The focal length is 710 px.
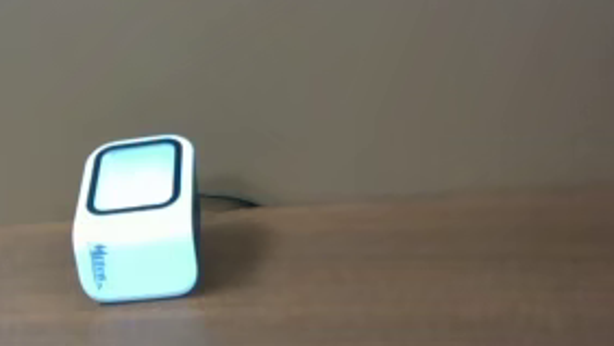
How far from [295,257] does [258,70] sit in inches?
6.36

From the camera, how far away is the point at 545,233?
546 millimetres

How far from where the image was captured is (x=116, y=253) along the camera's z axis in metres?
0.490

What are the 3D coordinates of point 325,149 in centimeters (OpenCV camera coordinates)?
(1.3, -2.0, 62.3)

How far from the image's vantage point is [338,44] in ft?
1.931

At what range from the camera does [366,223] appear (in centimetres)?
59.2

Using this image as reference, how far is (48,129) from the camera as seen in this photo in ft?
2.052

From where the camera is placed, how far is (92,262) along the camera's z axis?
19.40 inches

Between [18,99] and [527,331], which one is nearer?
[527,331]

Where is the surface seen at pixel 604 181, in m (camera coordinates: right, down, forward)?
(0.230, 0.009, 0.620)

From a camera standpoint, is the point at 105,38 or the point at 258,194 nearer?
the point at 105,38

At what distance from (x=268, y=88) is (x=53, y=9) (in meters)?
0.195

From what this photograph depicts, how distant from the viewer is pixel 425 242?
55.1 cm

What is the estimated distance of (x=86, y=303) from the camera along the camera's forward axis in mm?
506

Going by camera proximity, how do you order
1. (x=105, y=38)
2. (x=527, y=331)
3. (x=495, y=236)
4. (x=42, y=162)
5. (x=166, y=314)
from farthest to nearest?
(x=42, y=162) > (x=105, y=38) > (x=495, y=236) > (x=166, y=314) > (x=527, y=331)

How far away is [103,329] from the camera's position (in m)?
0.472

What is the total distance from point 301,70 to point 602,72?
223mm

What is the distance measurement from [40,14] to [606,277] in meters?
0.471

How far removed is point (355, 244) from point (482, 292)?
109 mm

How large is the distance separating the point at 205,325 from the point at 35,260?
8.08 inches

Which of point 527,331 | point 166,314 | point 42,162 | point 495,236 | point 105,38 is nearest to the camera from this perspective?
point 527,331

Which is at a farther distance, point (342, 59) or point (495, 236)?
point (342, 59)

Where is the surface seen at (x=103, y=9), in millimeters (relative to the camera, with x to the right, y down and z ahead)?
(-171, -137, 582)
